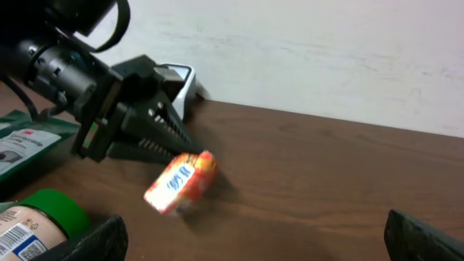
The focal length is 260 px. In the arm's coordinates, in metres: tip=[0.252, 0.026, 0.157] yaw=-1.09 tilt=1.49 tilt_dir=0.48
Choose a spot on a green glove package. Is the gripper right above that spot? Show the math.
Green glove package: at (28, 137)
Going straight down, the gripper lands: below the picture
Error right in the picture ≈ -0.300 m
Error up in the picture ≈ 0.239 m
Picture right, in the arm's axes = (cos(yaw), sin(yaw)) = (cos(-1.09), sin(-1.09)) = (0.462, -0.887)
Picture up, in the arm's axes = (-sin(yaw), cos(yaw)) = (0.887, 0.462)
Move = error right * picture right + error up * picture up = -0.300 * (0.462, -0.887) + 0.239 * (0.887, 0.462) = (0.073, 0.377) m
New position = tip + move = (0.252, 0.026) + (0.073, 0.377) = (0.325, 0.403) m
Distance to move = sqrt(0.073^2 + 0.377^2) = 0.384 m
Lined up (within 0.02 m)? 0.384 >= 0.02, so no
